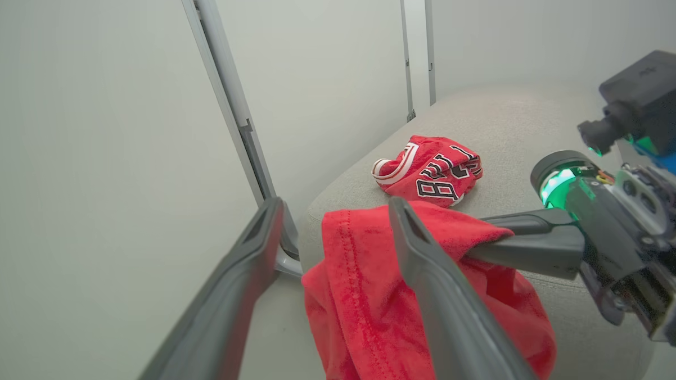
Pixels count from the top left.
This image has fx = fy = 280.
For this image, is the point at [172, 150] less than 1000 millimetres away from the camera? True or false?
True
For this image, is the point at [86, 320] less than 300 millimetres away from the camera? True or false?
False
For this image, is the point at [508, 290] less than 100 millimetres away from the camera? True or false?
False
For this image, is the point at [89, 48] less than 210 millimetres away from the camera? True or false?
False
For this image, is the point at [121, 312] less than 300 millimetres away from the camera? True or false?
False
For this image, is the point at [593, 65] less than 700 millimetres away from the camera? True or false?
False
